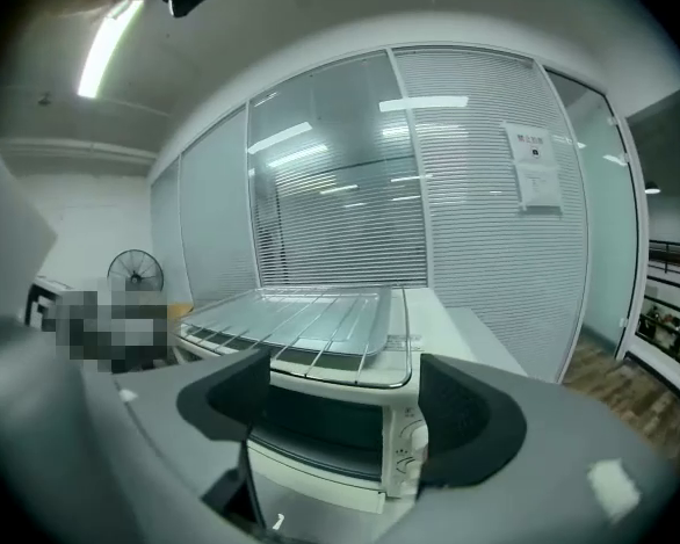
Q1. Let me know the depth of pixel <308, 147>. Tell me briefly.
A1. Around 87.8 cm.

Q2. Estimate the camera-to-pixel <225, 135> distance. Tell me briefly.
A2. 104.0 cm.

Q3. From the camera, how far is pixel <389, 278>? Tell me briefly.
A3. It's 87.8 cm away.

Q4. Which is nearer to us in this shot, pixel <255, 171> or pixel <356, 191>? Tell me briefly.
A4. The nearer one is pixel <356, 191>.

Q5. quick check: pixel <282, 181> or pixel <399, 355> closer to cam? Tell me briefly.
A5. It's pixel <399, 355>.

